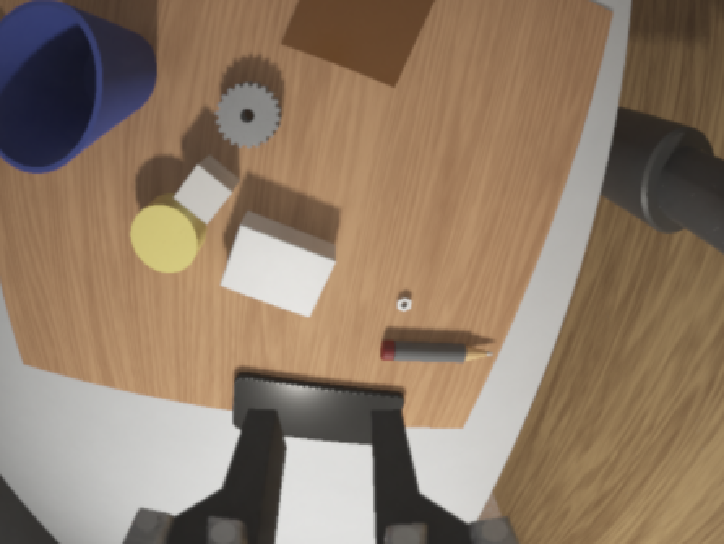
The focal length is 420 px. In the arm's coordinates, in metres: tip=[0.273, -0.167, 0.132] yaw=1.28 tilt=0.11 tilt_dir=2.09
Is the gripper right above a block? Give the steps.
Block: at (206, 189)
Spot straight below the gripper: (326, 183)
Gap right in the image ≈ -0.070 m
Gap up in the image ≈ 0.009 m
Image right, in the arm's axes = (cos(yaw), sin(yaw)) = (cos(1.28), sin(1.28)) = (0.287, 0.958)
Image up, in the arm's axes = (-sin(yaw), cos(yaw)) = (-0.958, 0.287)
Move = gap right * image right + gap up * image up = -0.070 * (0.287, 0.958) + 0.009 * (-0.958, 0.287) = (-0.029, -0.064) m
Goal = tip + move = (0.273, -0.167) + (-0.029, -0.064) = (0.244, -0.231) m
Distance to move = sqrt((-0.029)^2 + (-0.064)^2) = 0.070 m
Lined up (within 0.02 m)? 0.070 >= 0.02, so no
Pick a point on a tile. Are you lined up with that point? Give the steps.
Tile: at (361, 12)
Spot straight below the gripper: (326, 183)
Gap right in the image ≈ 0.024 m
Gap up in the image ≈ 0.106 m
Image right, in the arm's axes = (cos(yaw), sin(yaw)) = (cos(1.28), sin(1.28)) = (0.287, 0.958)
Image up, in the arm's axes = (-sin(yaw), cos(yaw)) = (-0.958, 0.287)
Move = gap right * image right + gap up * image up = 0.024 * (0.287, 0.958) + 0.106 * (-0.958, 0.287) = (-0.095, 0.053) m
Goal = tip + move = (0.273, -0.167) + (-0.095, 0.053) = (0.178, -0.114) m
Distance to move = sqrt((-0.095)^2 + 0.053^2) = 0.109 m
Lined up (within 0.02 m)? 0.109 >= 0.02, so no
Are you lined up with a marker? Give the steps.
Marker: at (429, 351)
Spot straight below the gripper: (326, 183)
Gap right in the image ≈ 0.071 m
Gap up in the image ≈ -0.129 m
Image right, in the arm's axes = (cos(yaw), sin(yaw)) = (cos(1.28), sin(1.28)) = (0.287, 0.958)
Image up, in the arm's axes = (-sin(yaw), cos(yaw)) = (-0.958, 0.287)
Move = gap right * image right + gap up * image up = 0.071 * (0.287, 0.958) + (-0.129) * (-0.958, 0.287) = (0.144, 0.031) m
Goal = tip + move = (0.273, -0.167) + (0.144, 0.031) = (0.417, -0.136) m
Distance to move = sqrt(0.144^2 + 0.031^2) = 0.147 m
Lined up (within 0.02 m)? 0.147 >= 0.02, so no
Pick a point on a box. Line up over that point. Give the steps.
Box: at (278, 263)
Spot straight below the gripper: (326, 183)
Gap right in the image ≈ -0.031 m
Gap up in the image ≈ -0.042 m
Image right, in the arm's axes = (cos(yaw), sin(yaw)) = (cos(1.28), sin(1.28)) = (0.287, 0.958)
Image up, in the arm's axes = (-sin(yaw), cos(yaw)) = (-0.958, 0.287)
Move = gap right * image right + gap up * image up = -0.031 * (0.287, 0.958) + (-0.042) * (-0.958, 0.287) = (0.031, -0.042) m
Goal = tip + move = (0.273, -0.167) + (0.031, -0.042) = (0.304, -0.209) m
Distance to move = sqrt(0.031^2 + (-0.042)^2) = 0.052 m
Lined up before the move (within 0.02 m)? 0.052 >= 0.02, so no
